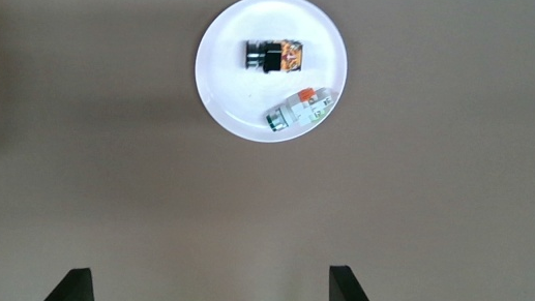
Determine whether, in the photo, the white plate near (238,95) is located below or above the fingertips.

The white plate near (238,95) appears above the fingertips in the photo.

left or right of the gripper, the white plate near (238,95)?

My answer: right.

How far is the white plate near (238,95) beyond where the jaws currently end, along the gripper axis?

About 14.2 in.

